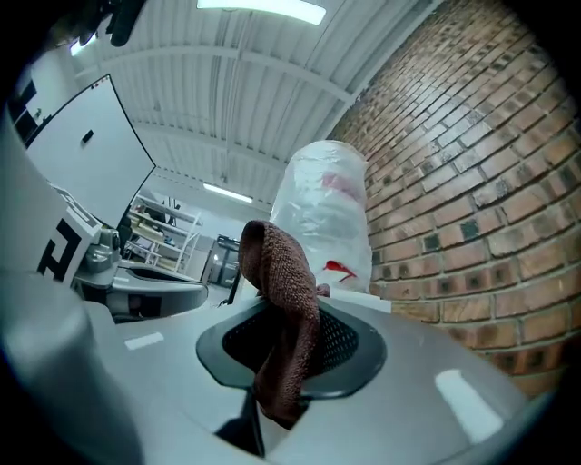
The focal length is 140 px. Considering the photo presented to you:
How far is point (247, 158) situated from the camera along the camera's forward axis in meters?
2.28

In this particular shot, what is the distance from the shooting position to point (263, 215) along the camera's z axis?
4.20 meters

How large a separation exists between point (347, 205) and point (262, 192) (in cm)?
331.8

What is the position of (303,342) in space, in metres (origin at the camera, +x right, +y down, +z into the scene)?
(0.007, 0.070, 0.070)

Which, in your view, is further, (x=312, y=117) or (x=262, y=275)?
(x=312, y=117)

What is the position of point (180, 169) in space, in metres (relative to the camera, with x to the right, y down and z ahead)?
(-3.036, -1.608, 2.928)

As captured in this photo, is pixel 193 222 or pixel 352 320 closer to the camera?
pixel 352 320

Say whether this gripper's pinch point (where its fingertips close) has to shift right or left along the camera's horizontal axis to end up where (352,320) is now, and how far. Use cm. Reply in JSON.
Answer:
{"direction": "right", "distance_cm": 3.7}

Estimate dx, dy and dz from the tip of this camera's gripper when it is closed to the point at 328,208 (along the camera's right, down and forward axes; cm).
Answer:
(7.9, -9.4, 16.3)

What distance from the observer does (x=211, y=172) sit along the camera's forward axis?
2.91 metres

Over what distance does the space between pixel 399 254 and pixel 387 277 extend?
8.4 cm

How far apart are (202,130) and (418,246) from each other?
3.22m

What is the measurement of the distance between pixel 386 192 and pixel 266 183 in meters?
2.87

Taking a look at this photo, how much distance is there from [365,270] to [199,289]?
0.30 m

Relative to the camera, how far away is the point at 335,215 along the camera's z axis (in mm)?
263

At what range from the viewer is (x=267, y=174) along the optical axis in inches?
108.23

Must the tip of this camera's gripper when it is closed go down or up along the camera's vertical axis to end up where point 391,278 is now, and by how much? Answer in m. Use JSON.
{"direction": "down", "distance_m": 0.103}

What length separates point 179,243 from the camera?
2859 millimetres

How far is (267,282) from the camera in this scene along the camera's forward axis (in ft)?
0.28

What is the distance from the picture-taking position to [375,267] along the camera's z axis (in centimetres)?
43.9

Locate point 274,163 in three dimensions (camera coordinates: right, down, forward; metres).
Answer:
(-0.329, -1.190, 2.369)

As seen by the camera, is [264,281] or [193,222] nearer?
[264,281]

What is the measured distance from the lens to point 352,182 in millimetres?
324

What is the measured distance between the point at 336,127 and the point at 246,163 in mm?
1938

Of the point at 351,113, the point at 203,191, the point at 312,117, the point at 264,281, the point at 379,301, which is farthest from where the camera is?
the point at 203,191

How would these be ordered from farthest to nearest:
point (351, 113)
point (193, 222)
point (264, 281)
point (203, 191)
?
1. point (203, 191)
2. point (193, 222)
3. point (351, 113)
4. point (264, 281)

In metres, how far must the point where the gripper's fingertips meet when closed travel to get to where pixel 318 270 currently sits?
0.15
